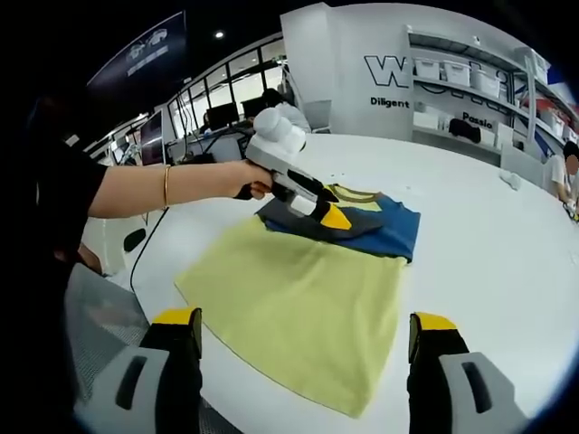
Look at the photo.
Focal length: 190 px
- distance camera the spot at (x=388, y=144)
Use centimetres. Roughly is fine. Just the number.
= 80
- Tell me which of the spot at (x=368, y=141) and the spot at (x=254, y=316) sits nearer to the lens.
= spot at (x=254, y=316)
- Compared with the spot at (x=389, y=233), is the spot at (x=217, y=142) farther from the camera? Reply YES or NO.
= YES
